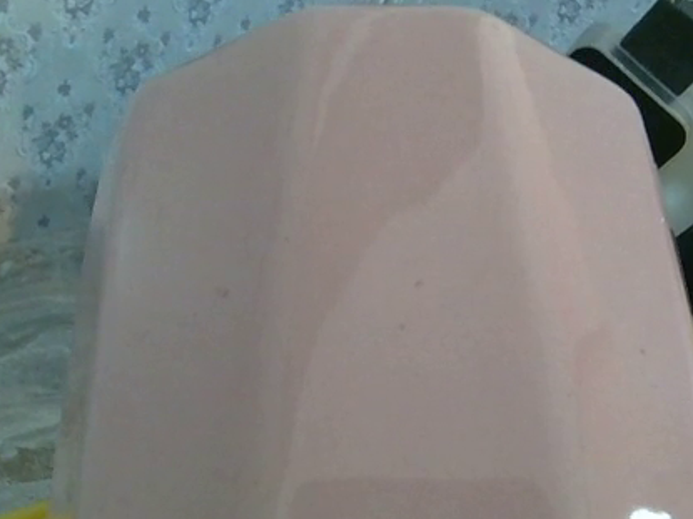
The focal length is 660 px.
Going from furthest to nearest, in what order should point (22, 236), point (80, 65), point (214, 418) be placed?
1. point (22, 236)
2. point (80, 65)
3. point (214, 418)

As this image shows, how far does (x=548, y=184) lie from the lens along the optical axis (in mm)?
63

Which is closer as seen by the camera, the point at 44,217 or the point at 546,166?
the point at 546,166

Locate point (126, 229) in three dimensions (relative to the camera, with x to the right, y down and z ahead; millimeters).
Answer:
(-23, -3, 70)

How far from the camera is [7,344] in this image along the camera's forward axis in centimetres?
50.2

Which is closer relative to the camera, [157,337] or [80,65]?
[157,337]

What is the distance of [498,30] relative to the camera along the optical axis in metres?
0.07

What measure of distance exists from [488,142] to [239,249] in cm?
2.6

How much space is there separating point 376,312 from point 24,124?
0.55 metres

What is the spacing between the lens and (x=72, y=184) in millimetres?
605

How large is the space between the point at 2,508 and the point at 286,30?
426 millimetres

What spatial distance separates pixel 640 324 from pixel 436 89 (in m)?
0.03

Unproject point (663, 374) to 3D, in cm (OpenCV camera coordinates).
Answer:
(3.2, 1.1, 6.3)

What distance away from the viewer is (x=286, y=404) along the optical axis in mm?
53

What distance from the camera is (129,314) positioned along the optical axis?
0.212 ft

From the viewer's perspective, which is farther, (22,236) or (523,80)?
(22,236)

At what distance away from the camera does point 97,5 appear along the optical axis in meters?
0.52

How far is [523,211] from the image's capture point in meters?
0.06

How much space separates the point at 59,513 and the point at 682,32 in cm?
18.1

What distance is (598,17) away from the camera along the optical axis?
0.66 metres

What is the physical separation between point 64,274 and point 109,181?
0.55 meters

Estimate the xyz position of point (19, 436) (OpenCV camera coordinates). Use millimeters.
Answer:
(-217, 118, 444)

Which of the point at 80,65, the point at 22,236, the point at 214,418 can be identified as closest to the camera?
the point at 214,418
